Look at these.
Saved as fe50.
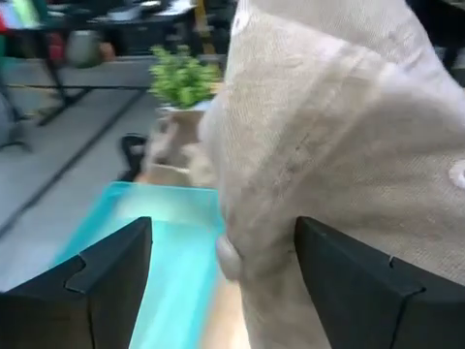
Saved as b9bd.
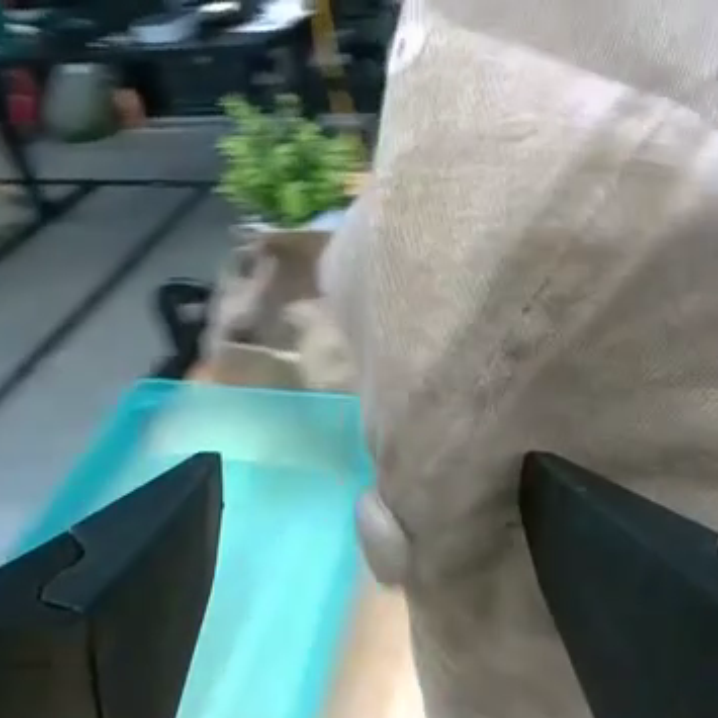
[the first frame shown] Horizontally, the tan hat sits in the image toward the right.
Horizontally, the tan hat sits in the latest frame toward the right.
